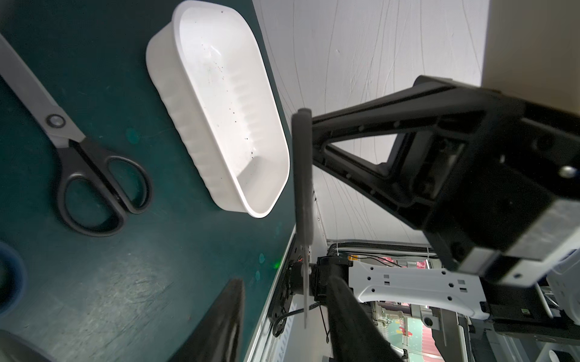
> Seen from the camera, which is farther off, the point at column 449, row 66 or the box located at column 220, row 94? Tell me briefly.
The point at column 449, row 66, it's more distant.
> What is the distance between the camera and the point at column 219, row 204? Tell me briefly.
The point at column 219, row 204 sits about 27.7 cm away.
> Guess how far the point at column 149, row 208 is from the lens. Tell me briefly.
Roughly 20.6 cm from the viewpoint.
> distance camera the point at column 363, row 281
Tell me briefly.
Roughly 37.6 cm from the viewpoint.
